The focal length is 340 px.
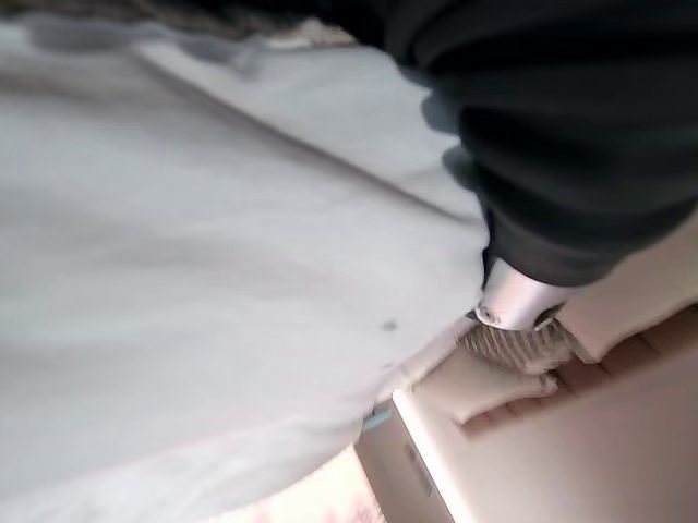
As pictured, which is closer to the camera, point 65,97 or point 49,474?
point 65,97

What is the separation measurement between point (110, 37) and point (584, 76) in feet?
0.326

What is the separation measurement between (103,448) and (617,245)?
0.169 m

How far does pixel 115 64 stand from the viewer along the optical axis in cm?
7.7

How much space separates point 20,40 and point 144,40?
0.083 ft

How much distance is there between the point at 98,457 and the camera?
4.38 inches

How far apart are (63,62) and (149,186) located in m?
0.027

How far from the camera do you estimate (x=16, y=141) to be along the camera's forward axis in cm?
6.8

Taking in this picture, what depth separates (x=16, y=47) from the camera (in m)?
0.073

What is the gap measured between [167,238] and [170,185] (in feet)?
0.080

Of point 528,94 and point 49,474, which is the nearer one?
point 528,94

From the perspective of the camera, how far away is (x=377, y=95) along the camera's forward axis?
0.086 m

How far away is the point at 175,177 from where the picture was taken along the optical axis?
8.1 cm

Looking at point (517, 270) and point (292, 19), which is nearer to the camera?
point (292, 19)

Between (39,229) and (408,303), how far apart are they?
0.108 m

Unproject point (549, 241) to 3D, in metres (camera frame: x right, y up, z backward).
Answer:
(0.055, 0.012, -0.099)

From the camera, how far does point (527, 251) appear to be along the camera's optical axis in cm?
11.0

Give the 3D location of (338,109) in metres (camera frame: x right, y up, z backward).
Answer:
(-0.005, 0.043, -0.086)

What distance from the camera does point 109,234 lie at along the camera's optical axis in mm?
88

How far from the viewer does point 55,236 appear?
0.085 meters

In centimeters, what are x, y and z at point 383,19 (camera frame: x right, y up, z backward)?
(0.6, 5.8, -7.6)
